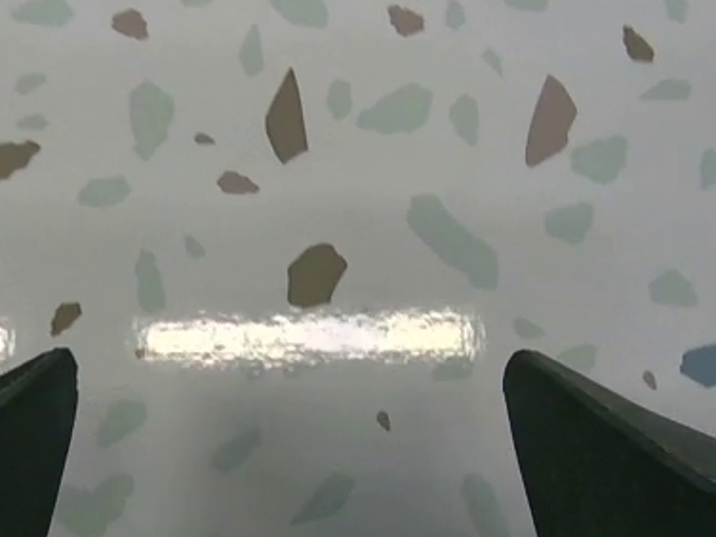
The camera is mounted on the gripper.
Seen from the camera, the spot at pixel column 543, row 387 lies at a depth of 0.131m.
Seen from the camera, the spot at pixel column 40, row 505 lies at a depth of 0.124m.
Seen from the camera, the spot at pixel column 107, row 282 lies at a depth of 0.194m.
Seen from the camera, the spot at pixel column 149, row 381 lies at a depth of 0.191m.
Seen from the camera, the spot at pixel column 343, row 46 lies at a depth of 0.214m.
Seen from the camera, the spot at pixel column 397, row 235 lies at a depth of 0.206m.
